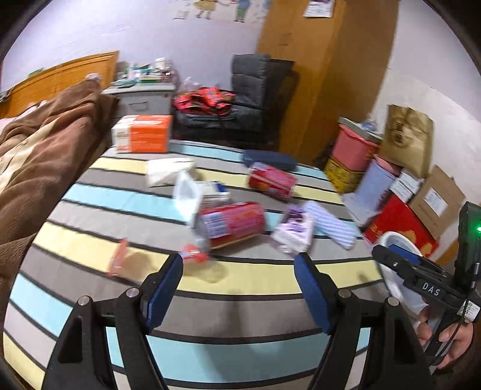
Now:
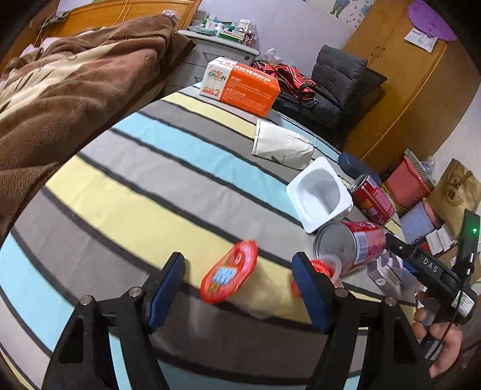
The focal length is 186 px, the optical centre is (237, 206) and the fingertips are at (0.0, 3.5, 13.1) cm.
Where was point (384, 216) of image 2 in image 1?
[285, 191]
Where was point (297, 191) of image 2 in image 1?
[181, 201]
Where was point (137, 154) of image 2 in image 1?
[78, 211]
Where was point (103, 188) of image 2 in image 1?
[63, 235]
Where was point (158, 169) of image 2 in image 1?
[90, 216]
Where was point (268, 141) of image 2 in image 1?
[155, 174]
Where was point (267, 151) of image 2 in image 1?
[157, 181]
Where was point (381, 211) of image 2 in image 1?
[280, 187]
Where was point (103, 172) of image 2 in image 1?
[62, 226]
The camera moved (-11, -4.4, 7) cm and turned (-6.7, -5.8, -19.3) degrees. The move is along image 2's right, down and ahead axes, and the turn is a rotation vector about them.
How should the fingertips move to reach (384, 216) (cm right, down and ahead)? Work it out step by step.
Same point in image 1: (285, 191)
Lens distortion: too large to triangulate
Estimated depth ≈ 22.6 cm
Right of the camera ≈ 23.2 cm
Down from the camera ≈ 1.6 cm
From the fingertips = (right, down, depth) − fingertips = (23.2, 1.6, 22.6) − (0.0, 3.5, 13.1) = (23.2, -1.9, 9.5) cm
Between the fingers? no
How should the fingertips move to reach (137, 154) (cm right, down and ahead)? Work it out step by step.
Same point in image 1: (78, 211)
Lens distortion: too large to triangulate
Estimated depth ≈ 15.3 cm
Right of the camera ≈ -9.5 cm
Down from the camera ≈ -5.0 cm
From the fingertips = (right, down, depth) − fingertips = (-9.5, -5.0, 15.3) − (0.0, 3.5, 13.1) = (-9.5, -8.5, 2.2) cm
Between the fingers? no
